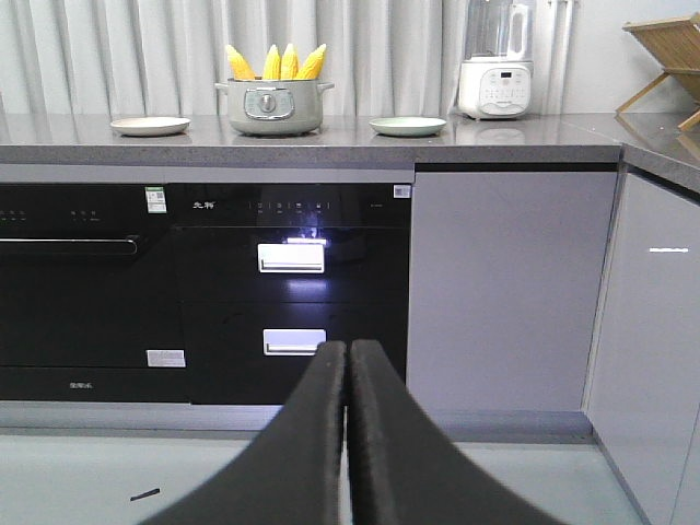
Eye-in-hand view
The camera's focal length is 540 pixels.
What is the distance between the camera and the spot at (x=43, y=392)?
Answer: 1489 mm.
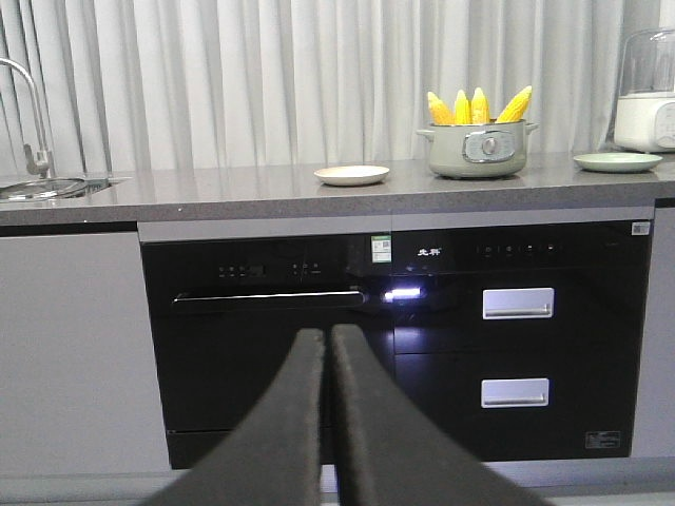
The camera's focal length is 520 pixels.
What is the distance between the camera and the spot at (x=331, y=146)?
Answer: 1773 mm.
